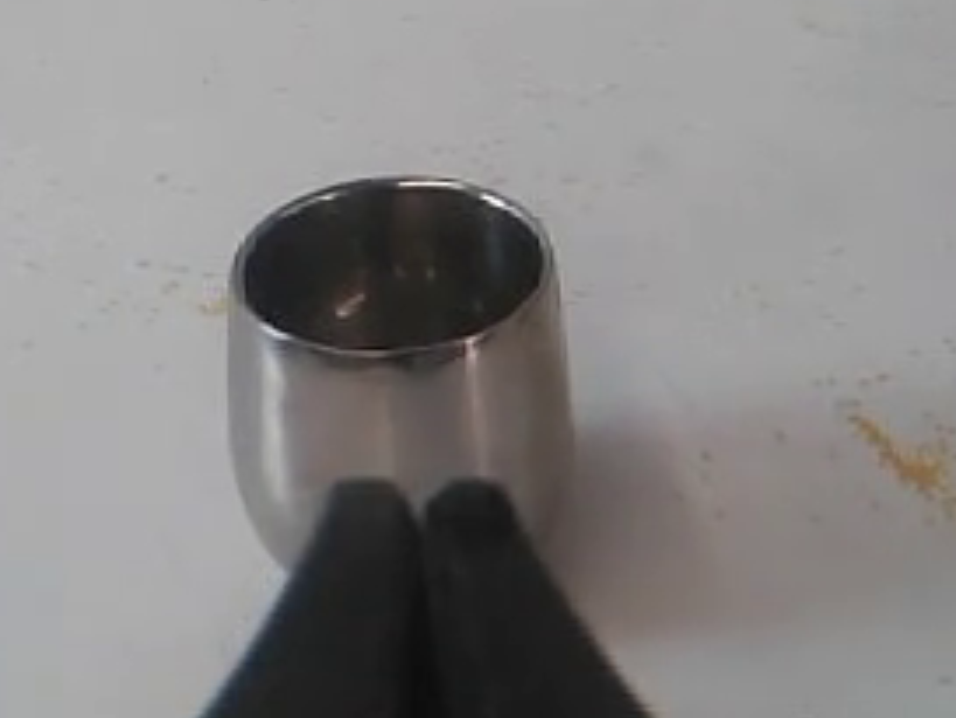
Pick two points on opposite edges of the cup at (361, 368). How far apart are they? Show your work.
True size ≈ 6.7 cm
Opposite edges: (228, 383), (562, 346)
Size in pixels = √((562 - 228)² + (383 - 346)²) = 336 px
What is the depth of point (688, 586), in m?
0.370
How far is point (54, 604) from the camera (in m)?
0.376
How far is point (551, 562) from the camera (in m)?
0.379
